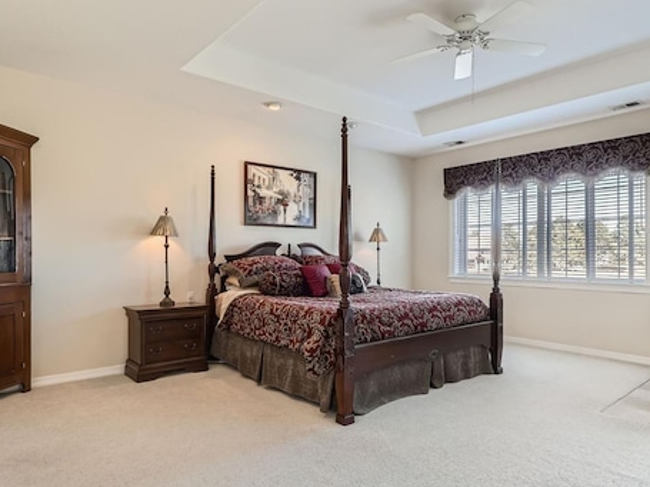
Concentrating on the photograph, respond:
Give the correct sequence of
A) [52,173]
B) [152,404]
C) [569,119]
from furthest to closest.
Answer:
[569,119]
[52,173]
[152,404]

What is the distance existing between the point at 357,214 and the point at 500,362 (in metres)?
2.84

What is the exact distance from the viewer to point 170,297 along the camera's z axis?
4.66 meters

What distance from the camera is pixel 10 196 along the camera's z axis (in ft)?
11.8

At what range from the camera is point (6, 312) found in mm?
3485

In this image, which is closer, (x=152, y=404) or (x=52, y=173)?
(x=152, y=404)

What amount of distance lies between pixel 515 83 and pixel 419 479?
4.11 meters

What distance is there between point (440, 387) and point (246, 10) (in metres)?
3.21

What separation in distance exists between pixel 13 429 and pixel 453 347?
332 centimetres

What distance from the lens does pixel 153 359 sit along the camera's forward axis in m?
4.07

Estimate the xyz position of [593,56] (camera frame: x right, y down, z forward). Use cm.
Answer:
(244, -169, 412)

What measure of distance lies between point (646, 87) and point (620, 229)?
1.53m

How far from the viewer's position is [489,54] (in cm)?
405

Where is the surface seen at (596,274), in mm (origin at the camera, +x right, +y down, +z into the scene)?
(3096, 364, 5078)

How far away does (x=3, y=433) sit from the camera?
284 cm

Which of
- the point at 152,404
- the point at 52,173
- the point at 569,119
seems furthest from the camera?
the point at 569,119

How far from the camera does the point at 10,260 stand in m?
3.56

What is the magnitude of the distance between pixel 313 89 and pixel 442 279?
11.3 feet

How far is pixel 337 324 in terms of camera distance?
10.3 ft

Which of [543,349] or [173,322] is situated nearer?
[173,322]

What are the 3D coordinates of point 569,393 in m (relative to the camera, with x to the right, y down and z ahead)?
(2.01, 1.24, 3.64)

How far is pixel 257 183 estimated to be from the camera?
17.4ft
